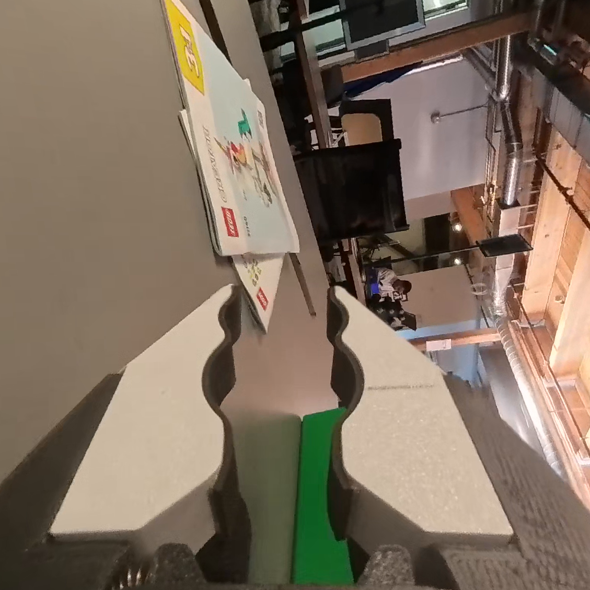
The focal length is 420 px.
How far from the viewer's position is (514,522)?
0.206ft

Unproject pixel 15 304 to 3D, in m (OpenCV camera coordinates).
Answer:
(-0.061, 0.002, 0.090)

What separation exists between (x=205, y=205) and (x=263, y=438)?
0.128m

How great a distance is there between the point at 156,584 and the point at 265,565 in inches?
6.99

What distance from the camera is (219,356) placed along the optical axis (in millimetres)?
101

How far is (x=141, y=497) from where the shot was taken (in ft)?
0.215

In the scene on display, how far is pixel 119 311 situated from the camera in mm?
125

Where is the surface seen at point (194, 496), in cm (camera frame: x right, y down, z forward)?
(-1.7, 3.3, 6.6)

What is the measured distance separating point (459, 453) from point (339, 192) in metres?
2.030

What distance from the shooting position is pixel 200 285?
0.186 metres

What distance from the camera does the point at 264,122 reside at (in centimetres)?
36.6

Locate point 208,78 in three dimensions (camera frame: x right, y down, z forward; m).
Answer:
(-0.048, -0.118, 0.241)

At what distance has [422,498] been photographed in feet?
0.218

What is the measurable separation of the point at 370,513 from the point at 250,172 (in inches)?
10.03

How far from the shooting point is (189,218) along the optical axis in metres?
0.189

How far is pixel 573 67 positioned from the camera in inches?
161.28
